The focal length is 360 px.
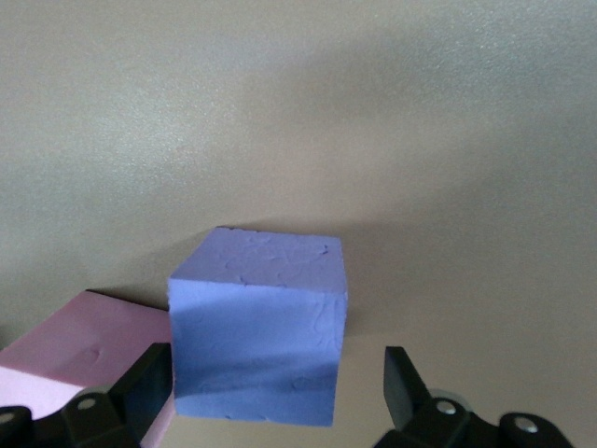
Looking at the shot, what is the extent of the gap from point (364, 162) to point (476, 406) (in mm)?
157

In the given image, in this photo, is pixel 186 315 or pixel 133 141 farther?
pixel 133 141

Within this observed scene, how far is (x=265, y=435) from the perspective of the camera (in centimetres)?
21.9

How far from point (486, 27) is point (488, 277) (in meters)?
0.115

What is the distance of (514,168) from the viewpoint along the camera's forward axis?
0.166m

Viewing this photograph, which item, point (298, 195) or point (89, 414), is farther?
point (298, 195)

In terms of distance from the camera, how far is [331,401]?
0.134 metres

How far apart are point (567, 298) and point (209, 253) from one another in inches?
7.11

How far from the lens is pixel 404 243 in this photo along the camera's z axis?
0.178 metres

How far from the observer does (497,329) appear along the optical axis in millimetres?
191

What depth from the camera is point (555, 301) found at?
18.5 centimetres

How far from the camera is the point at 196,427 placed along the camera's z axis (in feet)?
0.717

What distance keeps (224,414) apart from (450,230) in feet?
0.426

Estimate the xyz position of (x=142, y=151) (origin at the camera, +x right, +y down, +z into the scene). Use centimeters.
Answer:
(-7.5, -3.6, 16.9)

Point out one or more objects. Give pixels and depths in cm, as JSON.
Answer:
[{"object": "purple block", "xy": [262, 327], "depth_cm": 12.6}, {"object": "pink block", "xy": [83, 344], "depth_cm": 15.4}]

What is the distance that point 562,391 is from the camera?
203 millimetres

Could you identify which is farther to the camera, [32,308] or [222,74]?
[32,308]

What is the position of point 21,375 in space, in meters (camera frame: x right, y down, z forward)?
(-0.106, 0.056, 0.136)
